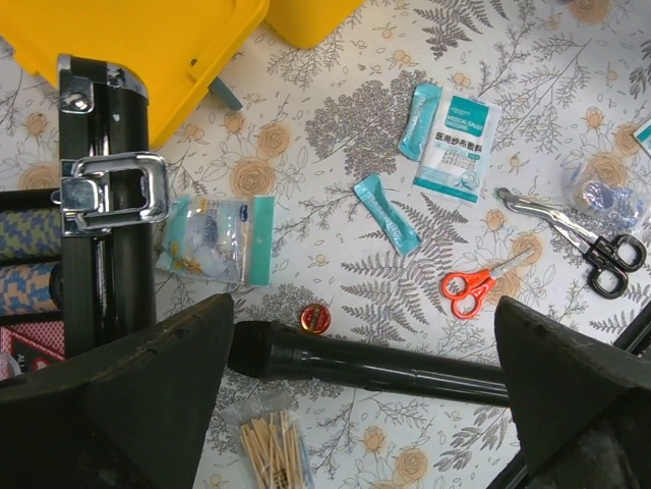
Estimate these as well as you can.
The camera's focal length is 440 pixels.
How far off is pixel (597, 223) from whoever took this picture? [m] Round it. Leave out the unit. 0.38
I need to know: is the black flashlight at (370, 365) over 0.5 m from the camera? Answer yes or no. No.
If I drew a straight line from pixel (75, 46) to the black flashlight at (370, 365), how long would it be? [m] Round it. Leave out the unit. 0.33
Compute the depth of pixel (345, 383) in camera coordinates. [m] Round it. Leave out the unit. 0.35
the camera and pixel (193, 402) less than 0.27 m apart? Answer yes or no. Yes.
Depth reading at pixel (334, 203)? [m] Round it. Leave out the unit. 0.39
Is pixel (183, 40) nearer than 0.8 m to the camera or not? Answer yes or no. Yes.
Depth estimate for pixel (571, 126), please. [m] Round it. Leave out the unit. 0.39
